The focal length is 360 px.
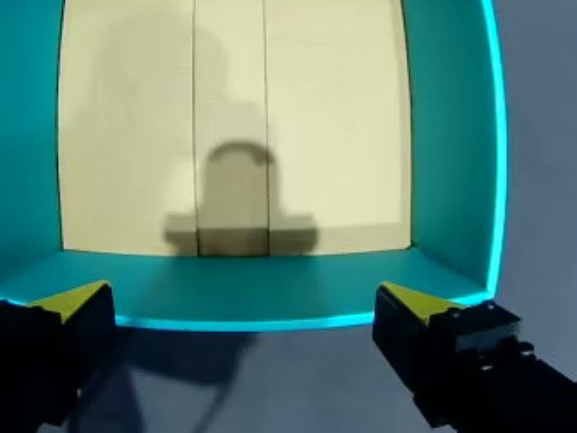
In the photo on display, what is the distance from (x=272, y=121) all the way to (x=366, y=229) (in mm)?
138

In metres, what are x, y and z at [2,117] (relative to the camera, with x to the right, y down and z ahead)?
(-0.221, -0.068, 0.210)

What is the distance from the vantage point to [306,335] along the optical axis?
0.369 m

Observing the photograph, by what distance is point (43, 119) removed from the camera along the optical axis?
27.4 cm

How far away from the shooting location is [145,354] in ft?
1.166

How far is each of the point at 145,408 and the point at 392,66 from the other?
1.530 ft

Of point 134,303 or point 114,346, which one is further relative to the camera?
point 114,346

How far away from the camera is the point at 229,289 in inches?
10.24

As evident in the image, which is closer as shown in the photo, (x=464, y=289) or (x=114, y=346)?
(x=464, y=289)

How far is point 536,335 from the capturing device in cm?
41.8

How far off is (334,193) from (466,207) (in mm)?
127

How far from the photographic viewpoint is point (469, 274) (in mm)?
254

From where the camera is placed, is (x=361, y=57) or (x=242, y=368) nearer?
(x=361, y=57)

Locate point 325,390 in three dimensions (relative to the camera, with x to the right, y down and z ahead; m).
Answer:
(0.045, 0.202, 0.385)

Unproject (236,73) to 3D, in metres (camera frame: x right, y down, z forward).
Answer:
(-0.047, -0.130, 0.311)

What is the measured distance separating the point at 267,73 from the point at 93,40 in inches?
6.97

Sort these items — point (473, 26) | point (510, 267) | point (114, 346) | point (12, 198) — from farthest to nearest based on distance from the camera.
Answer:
point (510, 267) → point (114, 346) → point (12, 198) → point (473, 26)

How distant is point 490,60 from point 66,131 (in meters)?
0.371

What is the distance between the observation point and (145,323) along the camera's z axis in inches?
8.05

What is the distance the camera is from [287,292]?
10.01 inches

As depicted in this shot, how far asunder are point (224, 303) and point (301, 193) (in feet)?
0.460

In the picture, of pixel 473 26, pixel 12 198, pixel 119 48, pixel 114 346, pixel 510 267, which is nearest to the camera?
pixel 473 26

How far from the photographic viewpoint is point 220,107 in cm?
31.5
